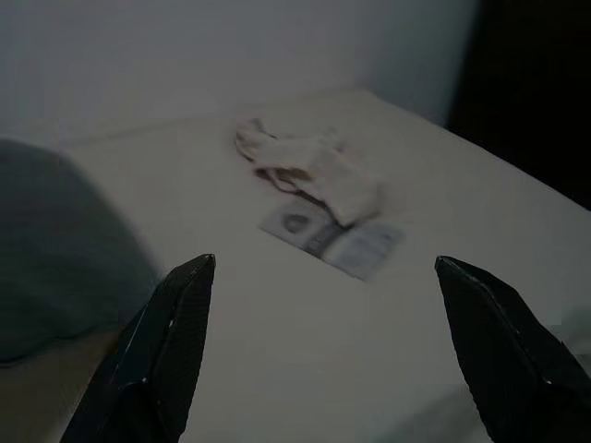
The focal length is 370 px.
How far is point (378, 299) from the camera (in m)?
0.514
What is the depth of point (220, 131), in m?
0.905
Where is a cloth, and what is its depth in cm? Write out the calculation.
Position in the image: (310, 165)
Endpoints: (294, 192), (329, 131)
Size in pixels = √((329 - 294)² + (192 - 131)²) = 70 px
Physical size ≈ 13.5 cm
Depth = focal length · physical size / size in pixels = 370 · 13.5 / 70 = 71.4 cm
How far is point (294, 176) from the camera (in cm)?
70.0
